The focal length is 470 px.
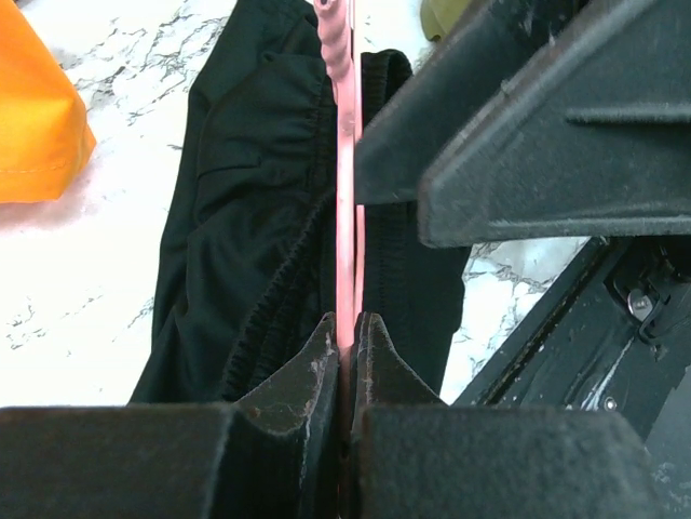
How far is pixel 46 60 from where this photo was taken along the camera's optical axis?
17.9cm

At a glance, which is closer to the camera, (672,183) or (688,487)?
(672,183)

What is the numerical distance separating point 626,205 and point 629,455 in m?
0.084

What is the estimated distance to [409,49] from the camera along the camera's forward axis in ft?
1.271

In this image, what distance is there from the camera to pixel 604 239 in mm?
418

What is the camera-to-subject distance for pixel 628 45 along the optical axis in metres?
0.086

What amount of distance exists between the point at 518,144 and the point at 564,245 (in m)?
0.346

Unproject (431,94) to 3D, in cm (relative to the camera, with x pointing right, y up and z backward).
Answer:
(2.2, 4.3, -12.0)

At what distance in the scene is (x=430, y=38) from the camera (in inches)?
15.55

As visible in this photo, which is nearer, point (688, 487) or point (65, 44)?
point (65, 44)

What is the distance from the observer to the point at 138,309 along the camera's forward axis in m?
0.263

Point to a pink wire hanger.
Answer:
[347,195]

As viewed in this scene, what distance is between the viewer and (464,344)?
1.084 feet

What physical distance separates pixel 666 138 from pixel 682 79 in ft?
0.040

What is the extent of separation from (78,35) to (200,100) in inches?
3.13

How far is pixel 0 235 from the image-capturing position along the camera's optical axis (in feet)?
0.822

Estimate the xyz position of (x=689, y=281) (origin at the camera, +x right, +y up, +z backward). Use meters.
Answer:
(0.326, -0.021, -0.417)

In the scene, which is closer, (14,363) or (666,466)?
(14,363)
